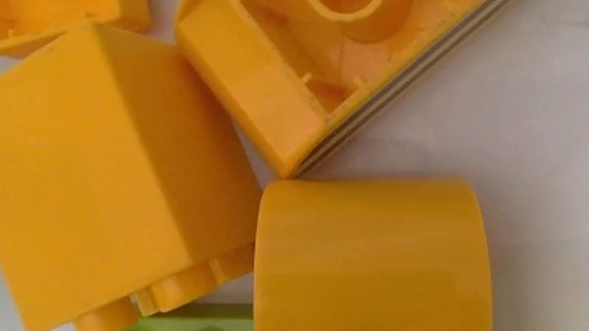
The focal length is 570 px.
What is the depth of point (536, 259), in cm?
9.9
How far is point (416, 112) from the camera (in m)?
0.102
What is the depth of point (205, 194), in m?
0.087
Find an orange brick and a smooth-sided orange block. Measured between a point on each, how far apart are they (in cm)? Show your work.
Orange brick: at (370, 297), depth ≈ 7.6 cm
Smooth-sided orange block: at (80, 175), depth ≈ 8.3 cm
Gap across the image ≈ 4.6 cm
Depth gap = 8.3 - 7.6 = 0.7 cm
Total distance = √(gap across the image² + depth gap²) = √(4.6² + 0.7²) = 4.7 cm
